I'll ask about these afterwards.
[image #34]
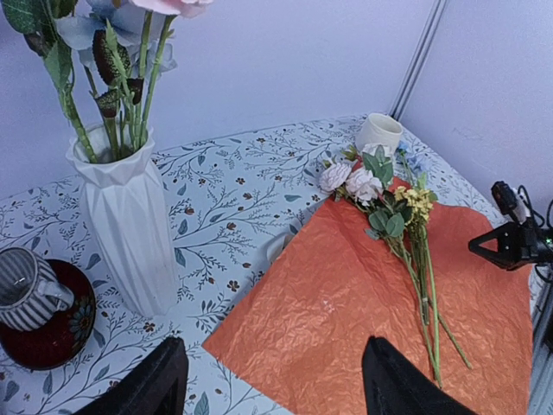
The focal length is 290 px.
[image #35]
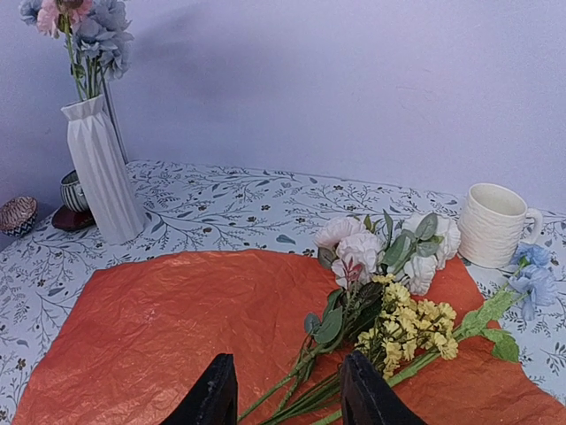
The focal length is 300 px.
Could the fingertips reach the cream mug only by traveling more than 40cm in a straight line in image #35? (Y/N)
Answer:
N
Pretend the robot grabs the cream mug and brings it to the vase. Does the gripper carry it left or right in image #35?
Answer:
left
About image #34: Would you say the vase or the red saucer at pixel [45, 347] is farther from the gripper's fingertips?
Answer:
red saucer
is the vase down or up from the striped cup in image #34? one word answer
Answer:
up
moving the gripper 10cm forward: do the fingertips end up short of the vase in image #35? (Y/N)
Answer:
Y
